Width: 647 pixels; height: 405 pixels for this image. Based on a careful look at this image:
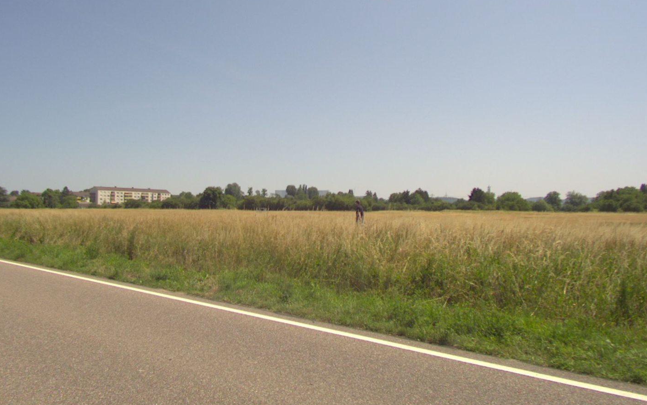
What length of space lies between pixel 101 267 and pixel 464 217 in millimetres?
8405

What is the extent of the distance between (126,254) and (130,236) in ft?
1.80

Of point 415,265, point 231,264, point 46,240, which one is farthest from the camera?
point 46,240

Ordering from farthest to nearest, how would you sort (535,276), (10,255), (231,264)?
(10,255) > (231,264) > (535,276)

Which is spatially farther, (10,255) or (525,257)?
(10,255)

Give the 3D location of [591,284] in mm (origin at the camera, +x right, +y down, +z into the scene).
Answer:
(3423, 1025, 6373)

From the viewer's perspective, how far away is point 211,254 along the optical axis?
9873 mm

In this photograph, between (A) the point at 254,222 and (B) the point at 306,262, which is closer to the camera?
(B) the point at 306,262

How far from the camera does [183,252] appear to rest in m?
10.3

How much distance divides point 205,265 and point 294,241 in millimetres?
2001

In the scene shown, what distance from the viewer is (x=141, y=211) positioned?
49.6 ft

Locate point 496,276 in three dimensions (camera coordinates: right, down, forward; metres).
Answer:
(2.31, 0.98, 6.54)

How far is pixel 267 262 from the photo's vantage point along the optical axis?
8969 millimetres

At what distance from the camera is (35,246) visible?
44.8 feet

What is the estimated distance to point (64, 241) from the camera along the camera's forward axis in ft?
47.4

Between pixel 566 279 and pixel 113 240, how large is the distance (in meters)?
10.5

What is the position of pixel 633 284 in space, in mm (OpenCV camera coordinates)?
(3852, 994, 6255)

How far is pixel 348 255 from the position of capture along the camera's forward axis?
8.13 metres

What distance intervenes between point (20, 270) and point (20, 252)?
230 centimetres

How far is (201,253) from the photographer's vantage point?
10166 millimetres

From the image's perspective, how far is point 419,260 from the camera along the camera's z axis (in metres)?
7.41

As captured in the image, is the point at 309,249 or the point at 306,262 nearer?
the point at 306,262

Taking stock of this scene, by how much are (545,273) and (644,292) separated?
101cm
